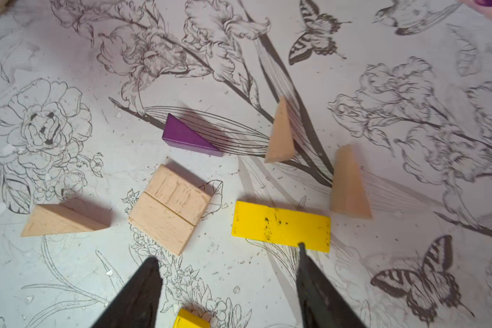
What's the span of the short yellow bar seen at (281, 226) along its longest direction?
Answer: about 9.1 centimeters
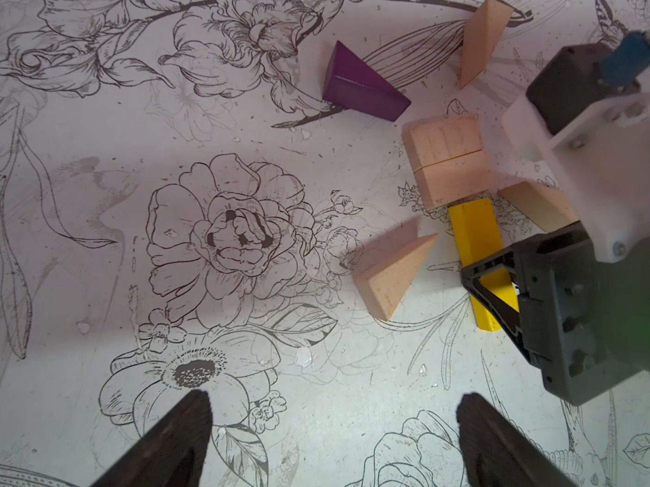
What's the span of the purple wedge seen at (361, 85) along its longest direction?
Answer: about 6.2 centimeters
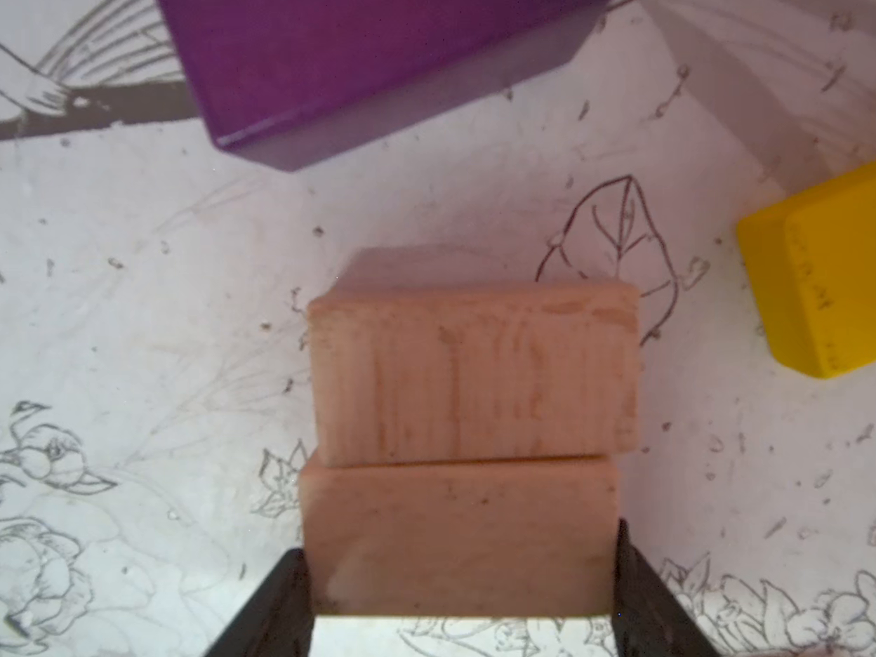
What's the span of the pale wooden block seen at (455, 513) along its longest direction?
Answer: about 5.9 centimeters
